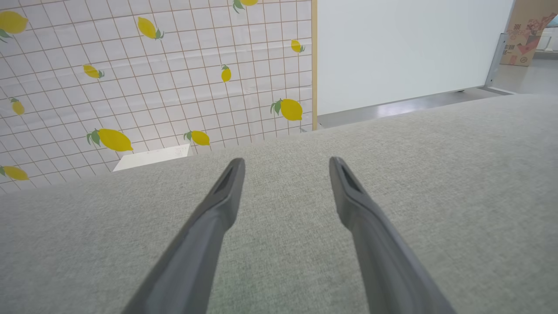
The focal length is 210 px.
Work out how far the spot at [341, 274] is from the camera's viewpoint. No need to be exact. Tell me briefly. The camera is 11 cm from the spot at [341, 274].
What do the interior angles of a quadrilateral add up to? The interior angles of a quadrilateral add up to 360 degrees.
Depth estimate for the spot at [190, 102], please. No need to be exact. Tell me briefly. Depth: 69 cm.
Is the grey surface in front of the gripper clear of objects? Yes, the grey surface in front of the gripper is clear.
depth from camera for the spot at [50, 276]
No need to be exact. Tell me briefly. I'd say 13 cm.
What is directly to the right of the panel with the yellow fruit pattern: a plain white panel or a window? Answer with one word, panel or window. Panel
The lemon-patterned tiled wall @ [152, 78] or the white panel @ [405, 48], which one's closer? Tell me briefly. The lemon-patterned tiled wall sits closer.
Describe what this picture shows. Two dark gripper fingers reach over a plain grey surface, with a white grid-patterned panel decorated with yellow lemons and a plain white panel behind it.
